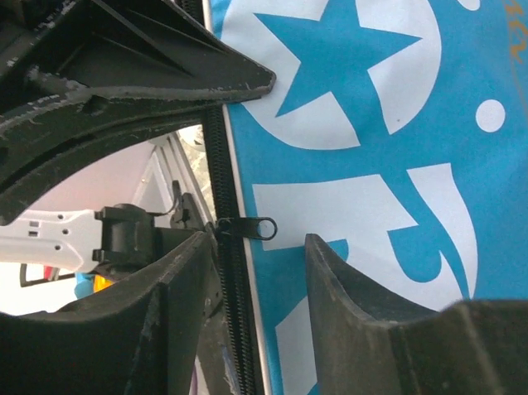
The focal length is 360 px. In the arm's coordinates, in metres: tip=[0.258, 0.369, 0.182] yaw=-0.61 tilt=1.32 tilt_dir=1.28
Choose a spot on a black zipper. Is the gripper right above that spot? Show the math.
Black zipper: pixel (230, 245)
Spot straight below the gripper: (256, 239)
Gap right in the image ≈ 0.002 m
Gap up in the image ≈ -0.005 m
Image right, in the arm's axes = (cos(yaw), sin(yaw)) = (cos(-0.61), sin(-0.61)) = (0.820, -0.573)
Image up, in the arm's axes = (-sin(yaw), cos(yaw)) = (0.573, 0.820)
Move = gap right × image right + gap up × image up = 0.002 × (0.820, -0.573) + (-0.005) × (0.573, 0.820) = (-0.001, -0.005) m
New position = tip + move = (0.258, 0.369) + (-0.001, -0.005) = (0.257, 0.364) m
Length of the move = √((-0.001)² + (-0.005)²) = 0.005 m
Lined up (within 0.02 m)? 0.005 < 0.02, so yes
